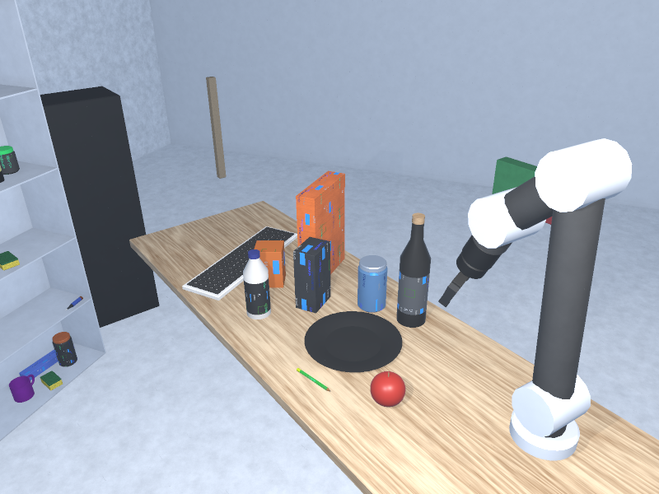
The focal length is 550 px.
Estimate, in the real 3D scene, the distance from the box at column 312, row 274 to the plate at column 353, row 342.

~0.7 feet.

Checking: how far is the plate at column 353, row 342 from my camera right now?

~4.5 feet.

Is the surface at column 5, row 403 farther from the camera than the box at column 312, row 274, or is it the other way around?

The surface at column 5, row 403.

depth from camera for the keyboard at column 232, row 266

~5.5 feet.

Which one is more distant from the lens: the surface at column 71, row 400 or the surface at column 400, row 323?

The surface at column 71, row 400.

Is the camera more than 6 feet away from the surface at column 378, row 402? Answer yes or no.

No.

